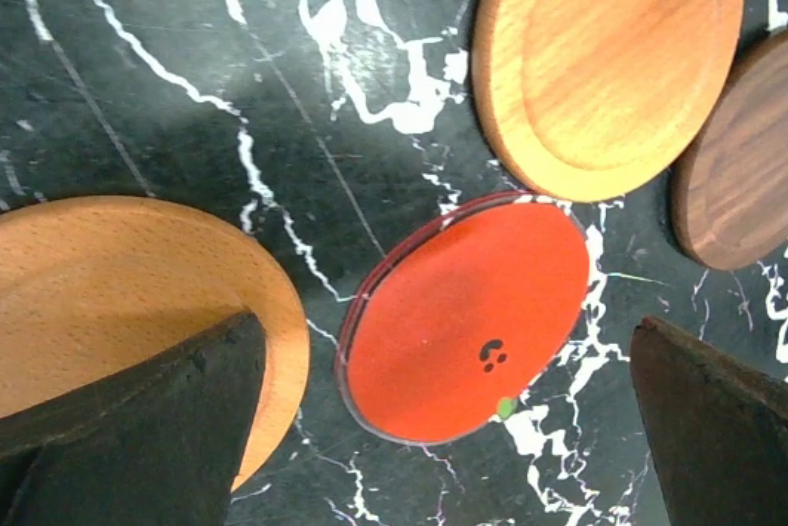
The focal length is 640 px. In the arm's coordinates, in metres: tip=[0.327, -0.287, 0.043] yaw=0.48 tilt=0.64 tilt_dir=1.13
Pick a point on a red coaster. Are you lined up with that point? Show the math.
Red coaster: at (465, 319)
Spot straight below the gripper: (392, 268)
Offset right in the picture ≈ 0.022 m
Offset up in the picture ≈ -0.024 m
Picture right, in the arm's axes = (cos(yaw), sin(yaw)) = (cos(0.48), sin(0.48)) = (0.887, 0.462)
Picture up, in the arm's axes = (-sin(yaw), cos(yaw)) = (-0.462, 0.887)
Move = offset right × picture right + offset up × picture up = 0.022 × (0.887, 0.462) + (-0.024) × (-0.462, 0.887) = (0.031, -0.011) m
Goal = tip + move = (0.327, -0.287) + (0.031, -0.011) = (0.358, -0.298) m
Length of the move = √(0.031² + (-0.011)²) = 0.033 m
Lined up (within 0.02 m)? 0.033 ≥ 0.02, so no
